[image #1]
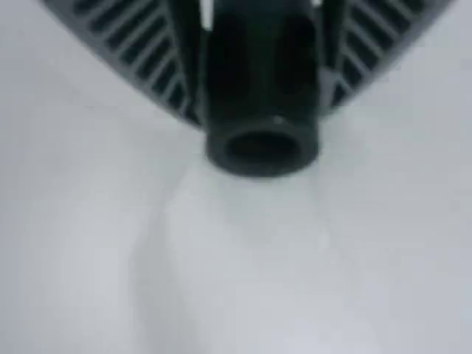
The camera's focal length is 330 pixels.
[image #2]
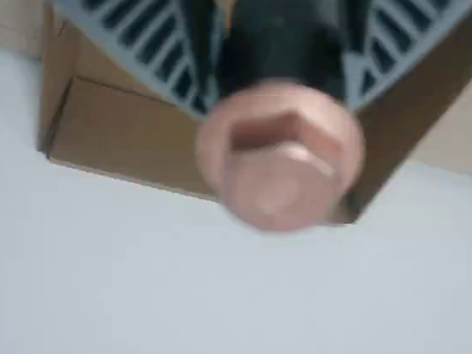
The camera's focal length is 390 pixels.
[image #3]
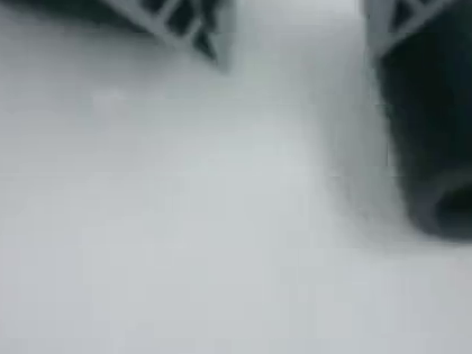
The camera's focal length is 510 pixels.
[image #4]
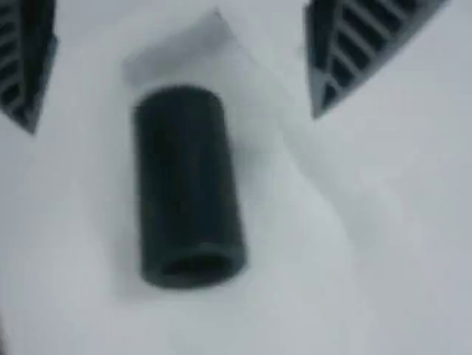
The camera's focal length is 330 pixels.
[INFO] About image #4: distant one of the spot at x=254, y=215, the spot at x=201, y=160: the spot at x=254, y=215
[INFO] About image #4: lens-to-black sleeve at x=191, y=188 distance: 10.1 centimeters
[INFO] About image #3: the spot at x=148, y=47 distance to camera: 13.7 centimeters
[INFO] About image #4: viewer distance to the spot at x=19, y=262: 15.0 centimeters
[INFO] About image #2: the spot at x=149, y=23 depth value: 10.1 centimeters
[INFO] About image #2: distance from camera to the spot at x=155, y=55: 10.8 centimeters
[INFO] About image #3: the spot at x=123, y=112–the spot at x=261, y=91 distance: 4.0 centimeters
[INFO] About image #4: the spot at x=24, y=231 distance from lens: 14.4 centimeters
